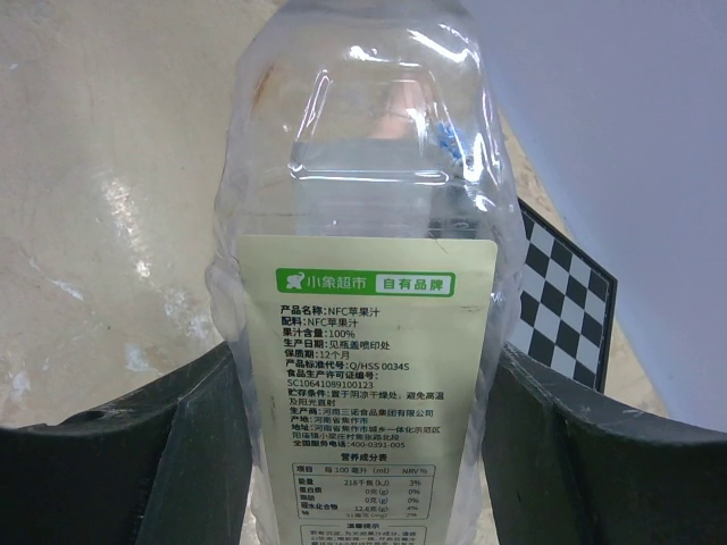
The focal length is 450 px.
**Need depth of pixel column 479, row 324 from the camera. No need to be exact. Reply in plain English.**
From the lens, pixel column 479, row 324 is about 94 millimetres away.

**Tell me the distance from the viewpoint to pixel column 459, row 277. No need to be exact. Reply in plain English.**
The z-distance from the camera to pixel column 459, row 277 is 89 millimetres.

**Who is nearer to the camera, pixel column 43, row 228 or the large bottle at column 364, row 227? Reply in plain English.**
Between pixel column 43, row 228 and the large bottle at column 364, row 227, the one closer to the camera is the large bottle at column 364, row 227.

